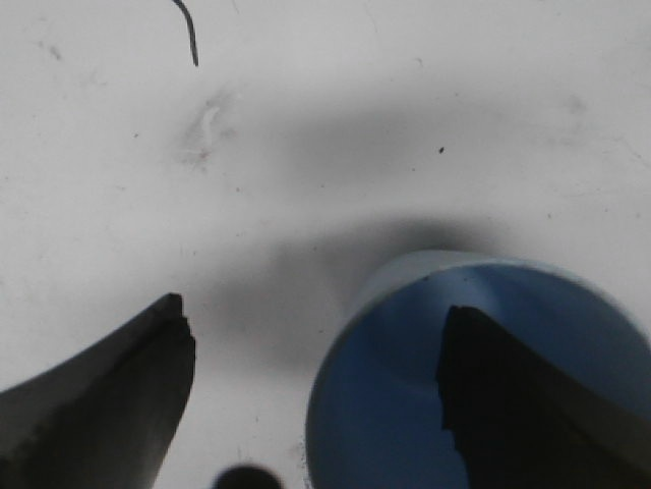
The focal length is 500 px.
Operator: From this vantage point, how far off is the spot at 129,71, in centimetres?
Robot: Approximately 18.3 centimetres.
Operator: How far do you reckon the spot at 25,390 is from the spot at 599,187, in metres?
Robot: Approximately 0.181 metres.
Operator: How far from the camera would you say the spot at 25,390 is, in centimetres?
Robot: Approximately 7.4 centimetres.
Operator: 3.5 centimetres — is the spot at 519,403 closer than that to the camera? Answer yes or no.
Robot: No.
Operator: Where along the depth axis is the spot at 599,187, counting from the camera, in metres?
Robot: Approximately 0.180 metres.
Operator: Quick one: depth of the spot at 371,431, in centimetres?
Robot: Approximately 15.6 centimetres.
